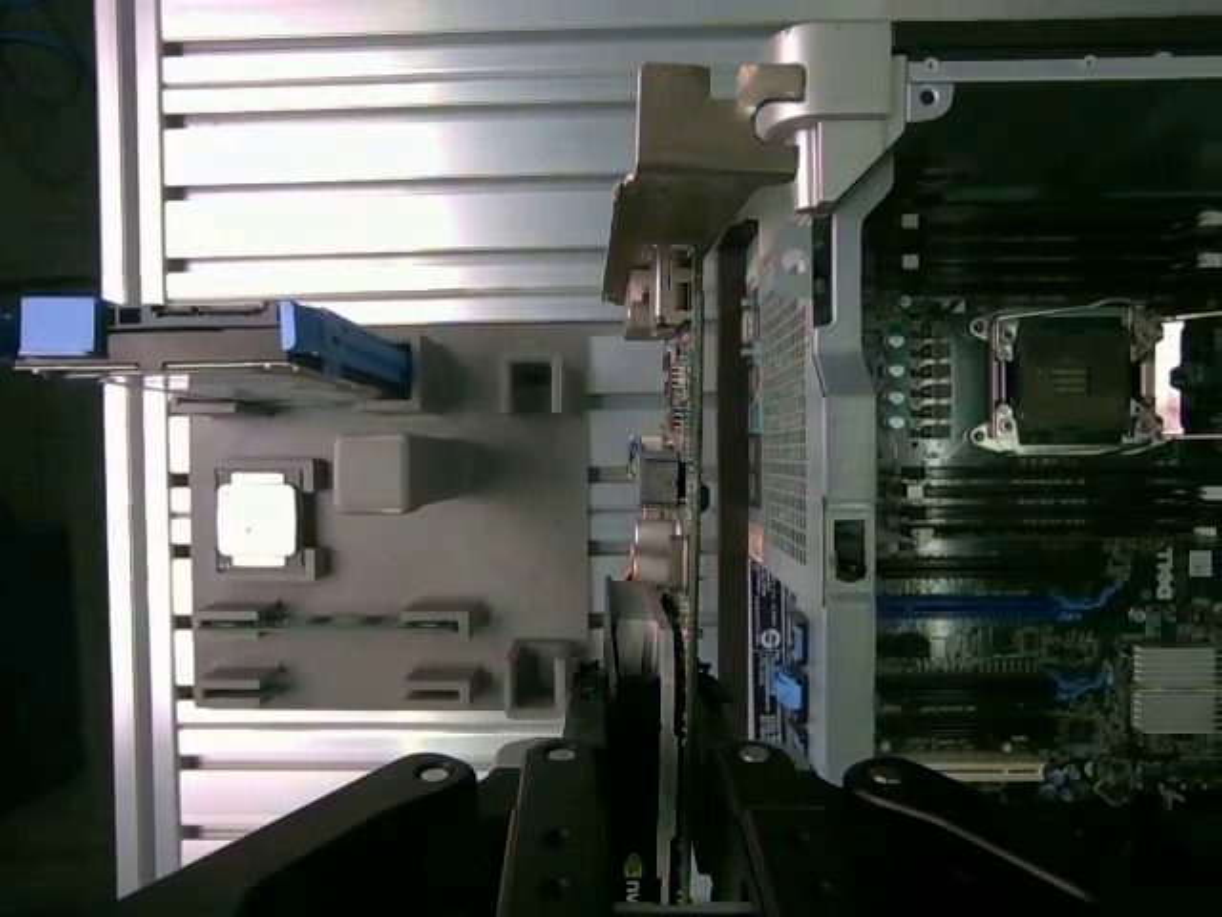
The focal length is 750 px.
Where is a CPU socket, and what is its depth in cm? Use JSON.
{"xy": [1072, 367], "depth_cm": 38.1}
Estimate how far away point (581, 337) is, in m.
0.409
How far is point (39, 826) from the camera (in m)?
1.287
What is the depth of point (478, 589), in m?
0.409
